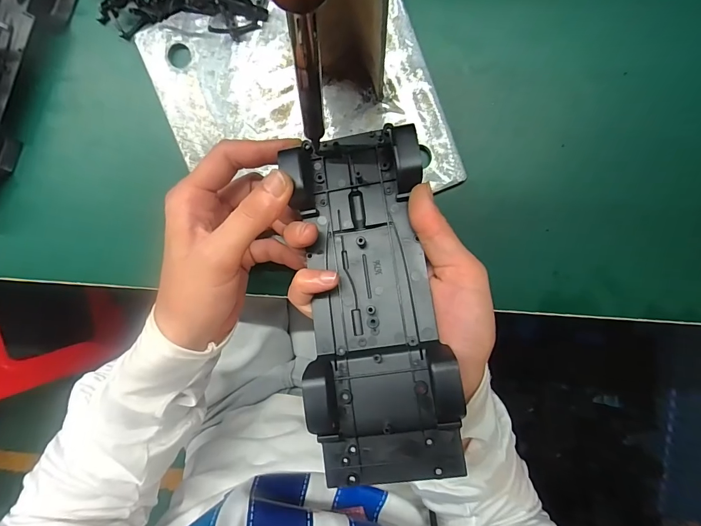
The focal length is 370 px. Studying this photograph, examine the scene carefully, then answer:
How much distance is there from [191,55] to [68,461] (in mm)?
308

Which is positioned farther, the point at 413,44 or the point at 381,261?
the point at 413,44

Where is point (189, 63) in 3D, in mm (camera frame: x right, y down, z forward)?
(-124, -153, 287)

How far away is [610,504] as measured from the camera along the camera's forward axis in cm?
90.7

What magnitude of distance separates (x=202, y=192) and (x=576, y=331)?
3.610 feet

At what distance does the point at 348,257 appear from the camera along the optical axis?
218 mm

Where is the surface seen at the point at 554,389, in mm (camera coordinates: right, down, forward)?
(560, 347, 1028)

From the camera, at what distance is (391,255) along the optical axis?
0.214 meters

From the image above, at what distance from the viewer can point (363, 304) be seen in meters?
0.212

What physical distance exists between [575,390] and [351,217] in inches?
41.39

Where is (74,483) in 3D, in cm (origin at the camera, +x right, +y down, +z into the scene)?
(-19.8, 15.9, 26.9)

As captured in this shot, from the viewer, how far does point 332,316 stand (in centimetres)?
21.3

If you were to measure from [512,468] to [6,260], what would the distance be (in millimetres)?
446

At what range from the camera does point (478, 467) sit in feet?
0.833

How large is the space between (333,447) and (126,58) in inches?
12.66

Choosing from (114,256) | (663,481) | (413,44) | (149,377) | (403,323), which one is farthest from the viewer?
(663,481)

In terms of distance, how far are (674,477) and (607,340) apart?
0.327 meters

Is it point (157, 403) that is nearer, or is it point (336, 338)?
point (336, 338)

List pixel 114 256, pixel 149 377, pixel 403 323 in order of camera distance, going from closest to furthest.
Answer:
pixel 403 323, pixel 149 377, pixel 114 256

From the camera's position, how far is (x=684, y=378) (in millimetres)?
854

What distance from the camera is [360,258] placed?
0.217 metres

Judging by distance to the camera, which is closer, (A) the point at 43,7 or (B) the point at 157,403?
(B) the point at 157,403

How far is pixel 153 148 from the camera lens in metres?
0.303
